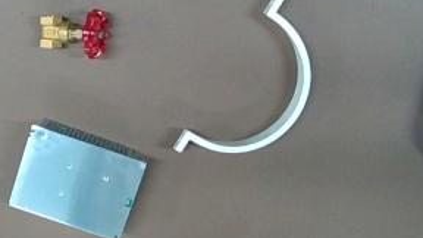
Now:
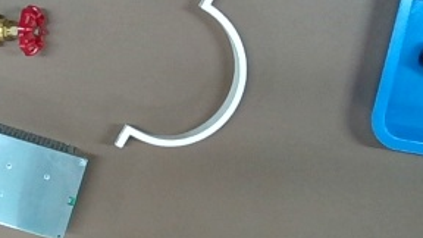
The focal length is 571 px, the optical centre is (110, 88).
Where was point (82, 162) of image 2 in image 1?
[142, 165]
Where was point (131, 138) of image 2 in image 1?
[190, 143]
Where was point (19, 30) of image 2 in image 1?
[84, 33]
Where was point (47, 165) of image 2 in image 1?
[107, 167]
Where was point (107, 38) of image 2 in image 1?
[170, 43]
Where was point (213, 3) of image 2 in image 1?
[279, 11]
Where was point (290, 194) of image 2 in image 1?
[350, 205]
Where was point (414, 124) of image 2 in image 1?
out of view
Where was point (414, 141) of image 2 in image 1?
out of view
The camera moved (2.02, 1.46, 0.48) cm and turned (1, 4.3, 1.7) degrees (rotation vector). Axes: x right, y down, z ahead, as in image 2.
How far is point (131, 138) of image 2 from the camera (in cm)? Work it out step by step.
In image 1: (190, 143)
Lens distortion: small
Without the rotation = (190, 143) rotated by (-1, -4.3, -1.7) degrees = (149, 151)
Parallax in x = 149 − 131 = 18 px
Pixels from centre = 149 − 110 = 39 px
Depth = (focal length × move right − pixels from centre × move ahead) / parallax = (571 × 2.02 − 39 × 0.48) / 18 = (1153.42 − 18.72) / 18 = 1134.7 / 18 = 63.0 cm
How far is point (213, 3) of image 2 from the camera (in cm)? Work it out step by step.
In image 1: (279, 11)
Lens distortion: small
Without the rotation = (279, 11) rotated by (-1, -4.3, -1.7) degrees = (231, 18)
Parallax in x = 231 − 213 = 18 px
Pixels from centre = 231 − 110 = 121 px
Depth = (focal length × move right − pixels from centre × move ahead) / parallax = (571 × 2.02 − 121 × 0.48) / 18 = (1153.42 − 58.08) / 18 = 1095.34 / 18 = 60.9 cm
